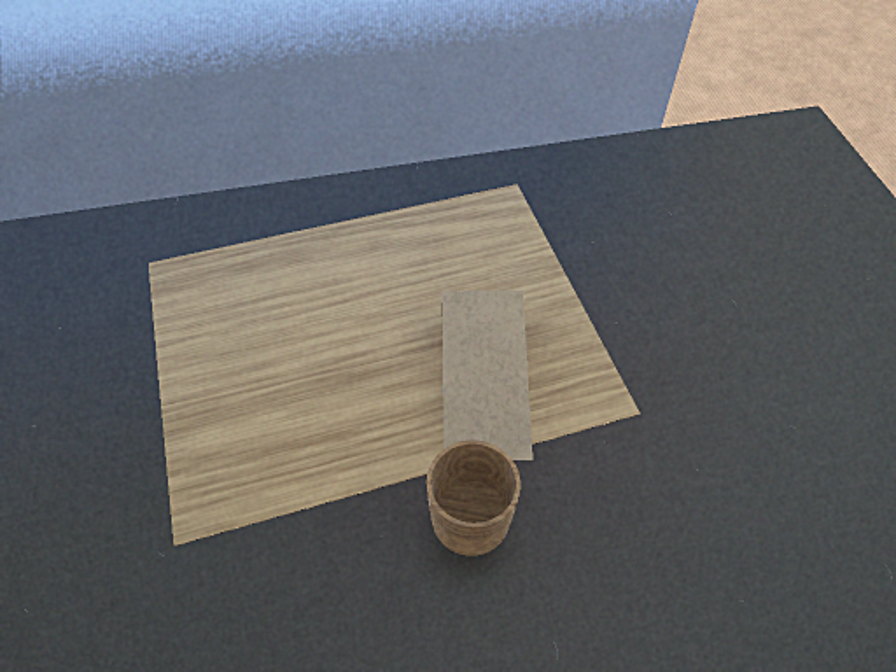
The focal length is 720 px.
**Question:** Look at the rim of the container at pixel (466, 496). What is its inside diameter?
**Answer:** 48 mm

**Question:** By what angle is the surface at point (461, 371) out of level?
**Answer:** 14 deg

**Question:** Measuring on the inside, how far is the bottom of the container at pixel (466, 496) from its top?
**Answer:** 46 mm

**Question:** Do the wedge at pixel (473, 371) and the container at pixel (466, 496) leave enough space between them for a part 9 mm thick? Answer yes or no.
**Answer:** Yes

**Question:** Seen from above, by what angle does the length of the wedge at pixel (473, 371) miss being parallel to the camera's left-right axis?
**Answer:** 89 deg

